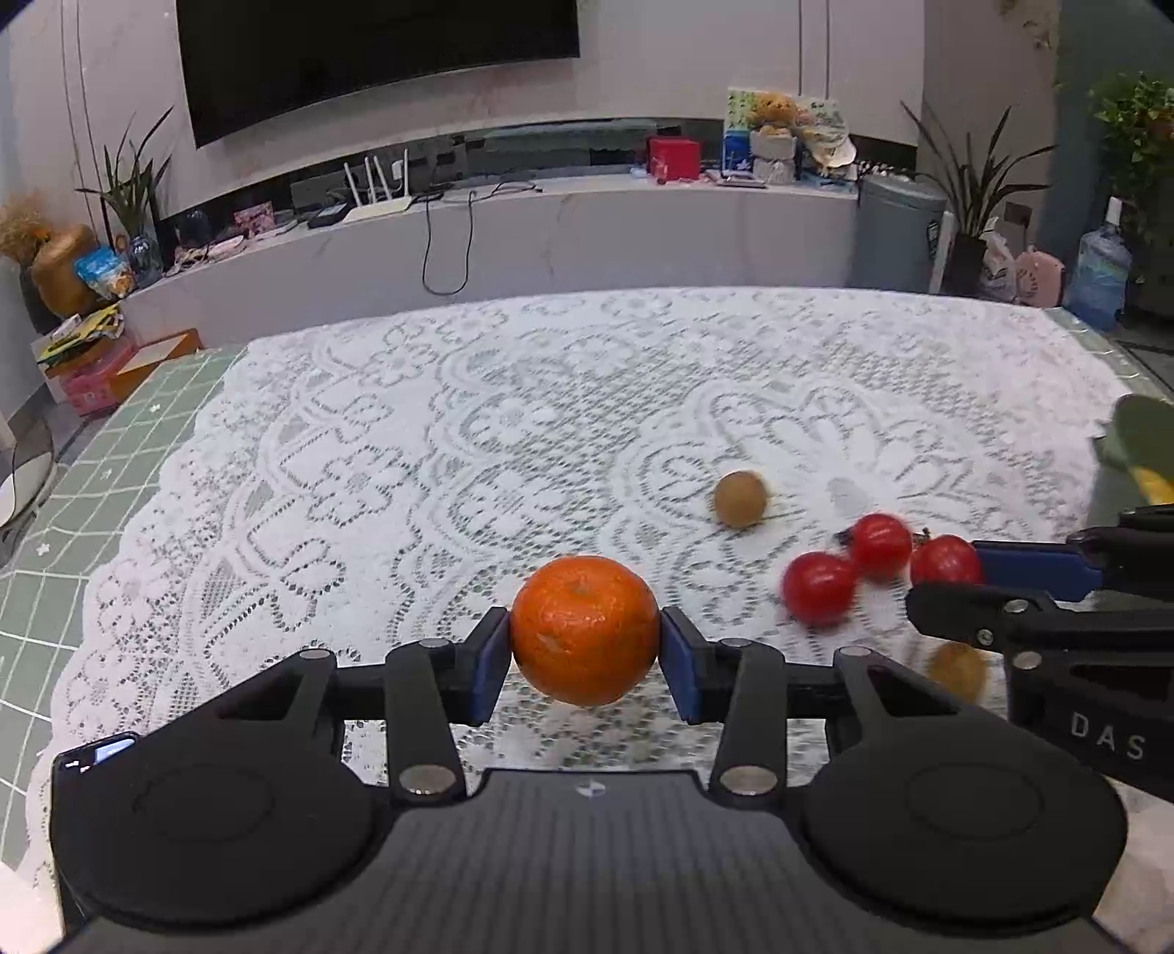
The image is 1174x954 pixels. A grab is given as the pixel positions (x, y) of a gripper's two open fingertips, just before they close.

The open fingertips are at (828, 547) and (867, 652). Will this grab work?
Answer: No

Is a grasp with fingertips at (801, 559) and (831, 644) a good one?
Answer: Yes

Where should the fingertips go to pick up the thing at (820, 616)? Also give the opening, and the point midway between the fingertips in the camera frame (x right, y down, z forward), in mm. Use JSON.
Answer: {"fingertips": [[795, 552], [836, 654]], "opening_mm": 55, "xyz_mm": [94, 46, 214]}

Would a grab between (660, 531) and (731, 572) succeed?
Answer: No

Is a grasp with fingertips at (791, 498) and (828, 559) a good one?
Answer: No

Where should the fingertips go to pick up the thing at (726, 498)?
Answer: [[688, 528], [784, 495]]

